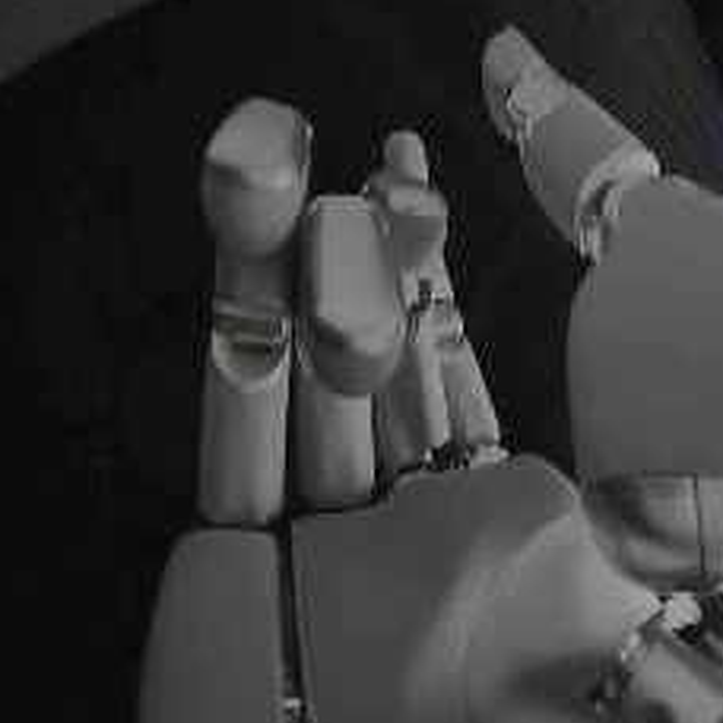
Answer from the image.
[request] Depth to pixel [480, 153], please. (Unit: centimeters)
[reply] Approx. 85.7 centimeters
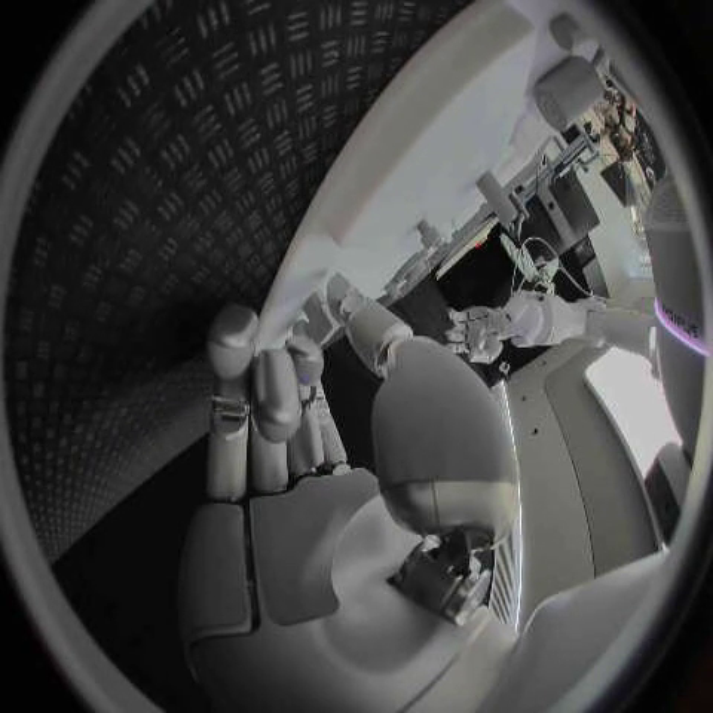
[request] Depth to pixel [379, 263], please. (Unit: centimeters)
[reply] Approx. 17.5 centimeters
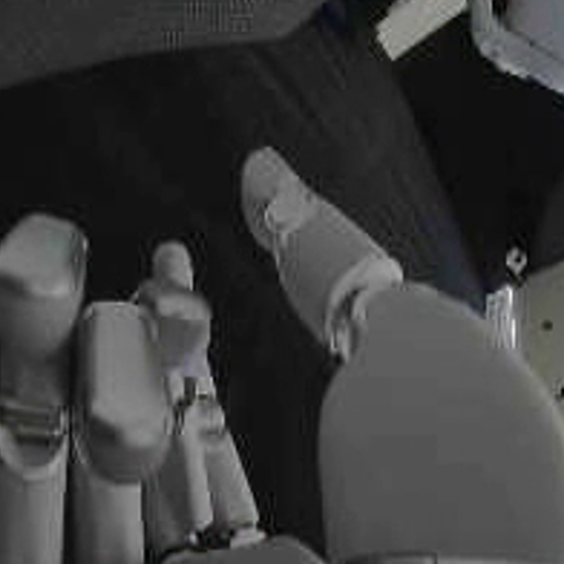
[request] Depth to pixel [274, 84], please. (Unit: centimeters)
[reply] Approx. 126.7 centimeters
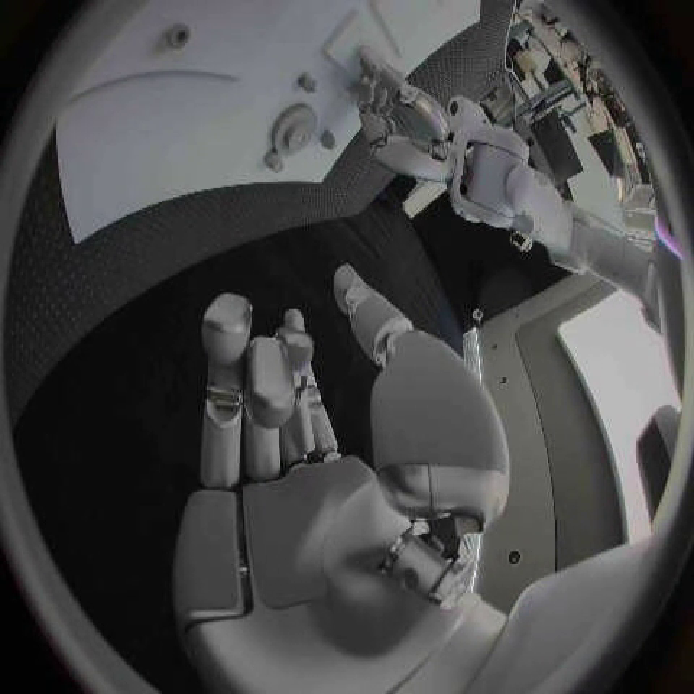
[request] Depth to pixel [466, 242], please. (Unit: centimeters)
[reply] Approx. 214.0 centimeters
